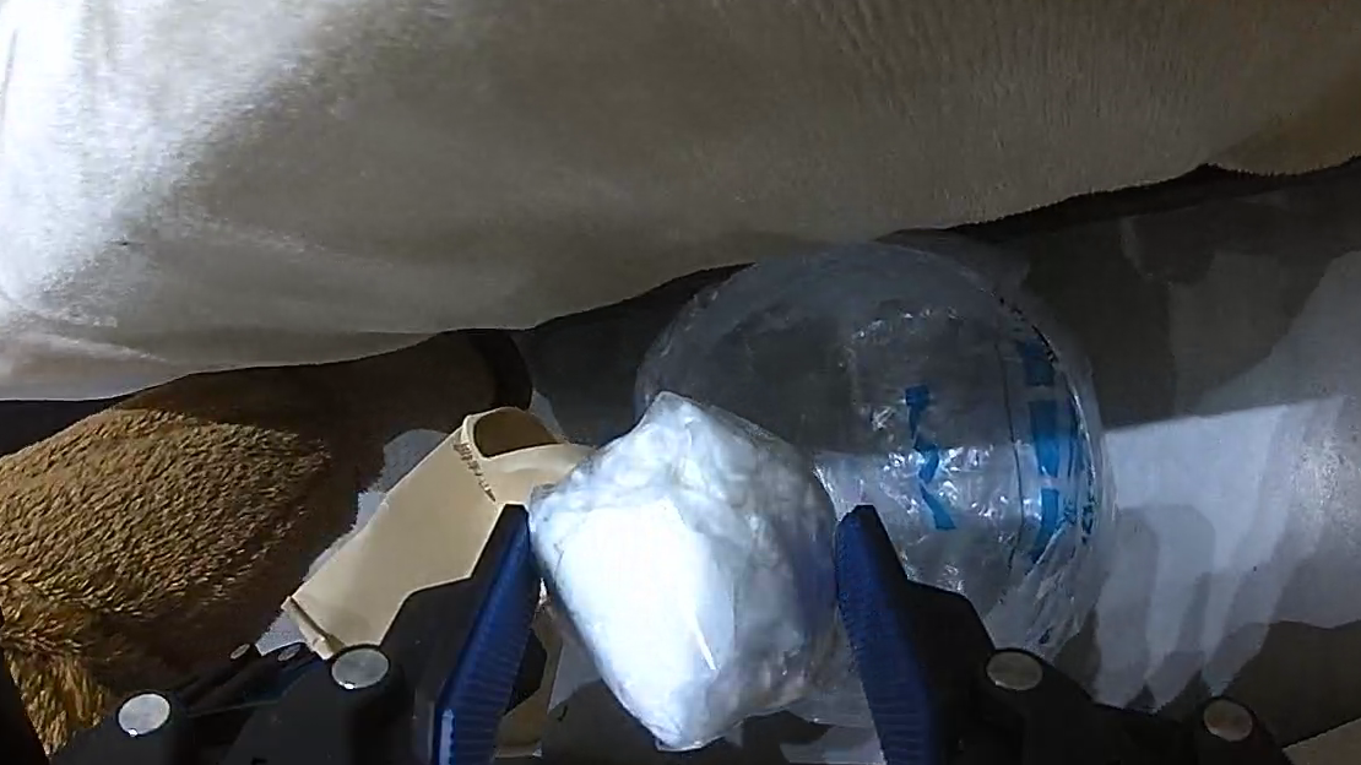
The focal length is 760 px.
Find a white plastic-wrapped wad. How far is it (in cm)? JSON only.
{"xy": [688, 547], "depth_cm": 10.5}
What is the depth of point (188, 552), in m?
0.274
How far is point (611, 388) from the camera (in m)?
0.570
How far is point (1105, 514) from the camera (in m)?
0.300
